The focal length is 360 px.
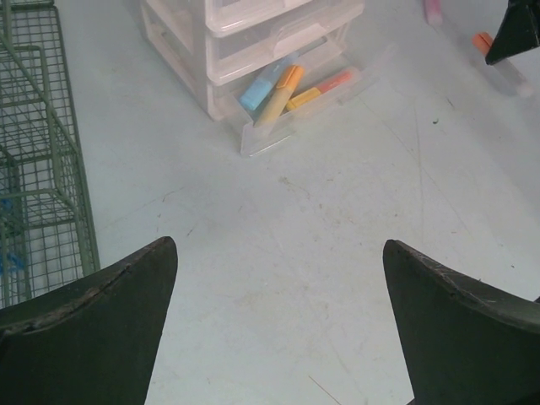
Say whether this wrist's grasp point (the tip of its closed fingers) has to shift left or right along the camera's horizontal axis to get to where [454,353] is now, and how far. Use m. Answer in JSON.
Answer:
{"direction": "right", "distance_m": 0.042}

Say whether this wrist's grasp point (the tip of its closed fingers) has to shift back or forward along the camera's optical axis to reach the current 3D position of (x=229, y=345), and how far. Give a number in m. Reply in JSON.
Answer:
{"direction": "forward", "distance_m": 0.205}

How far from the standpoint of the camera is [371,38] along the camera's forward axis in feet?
1.767

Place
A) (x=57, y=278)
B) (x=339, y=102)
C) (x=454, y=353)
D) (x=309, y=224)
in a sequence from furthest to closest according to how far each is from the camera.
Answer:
(x=339, y=102), (x=309, y=224), (x=57, y=278), (x=454, y=353)

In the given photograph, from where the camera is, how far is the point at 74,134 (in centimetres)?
41.4

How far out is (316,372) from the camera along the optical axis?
1.169ft

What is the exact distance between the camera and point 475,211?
451mm

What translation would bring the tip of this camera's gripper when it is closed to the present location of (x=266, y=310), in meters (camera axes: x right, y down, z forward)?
(-0.007, 0.092, 0.222)

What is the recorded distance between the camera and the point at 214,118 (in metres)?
0.445

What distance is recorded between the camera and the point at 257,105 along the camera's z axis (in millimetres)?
439

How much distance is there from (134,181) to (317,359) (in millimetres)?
271

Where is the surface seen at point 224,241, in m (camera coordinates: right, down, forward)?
(-0.049, 0.042, 0.392)

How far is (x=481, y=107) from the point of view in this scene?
0.518 m

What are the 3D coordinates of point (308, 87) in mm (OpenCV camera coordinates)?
(52, -153, 481)

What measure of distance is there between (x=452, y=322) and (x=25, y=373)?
0.299 ft

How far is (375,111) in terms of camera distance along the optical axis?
1.600 ft

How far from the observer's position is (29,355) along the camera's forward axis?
6.5 centimetres

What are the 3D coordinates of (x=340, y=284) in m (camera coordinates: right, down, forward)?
(0.077, 0.089, 0.392)

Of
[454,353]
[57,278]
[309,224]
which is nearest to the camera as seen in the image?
[454,353]

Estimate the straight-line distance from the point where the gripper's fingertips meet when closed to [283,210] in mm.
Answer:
266

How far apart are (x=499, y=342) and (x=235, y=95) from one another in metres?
0.426

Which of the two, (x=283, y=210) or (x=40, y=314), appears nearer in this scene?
(x=40, y=314)

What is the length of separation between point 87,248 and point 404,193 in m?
0.364

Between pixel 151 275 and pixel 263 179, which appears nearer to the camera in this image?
pixel 151 275

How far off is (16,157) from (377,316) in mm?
425

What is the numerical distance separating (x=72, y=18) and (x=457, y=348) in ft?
1.859

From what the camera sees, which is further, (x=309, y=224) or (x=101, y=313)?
(x=309, y=224)
